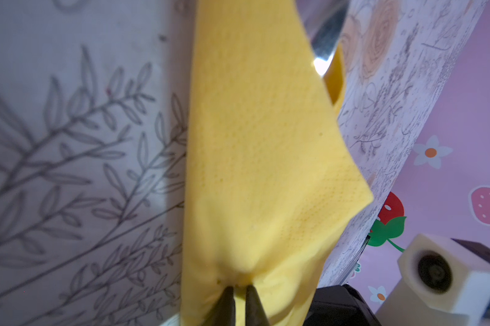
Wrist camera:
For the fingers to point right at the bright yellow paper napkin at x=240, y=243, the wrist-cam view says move up.
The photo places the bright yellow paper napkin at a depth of 3 in.
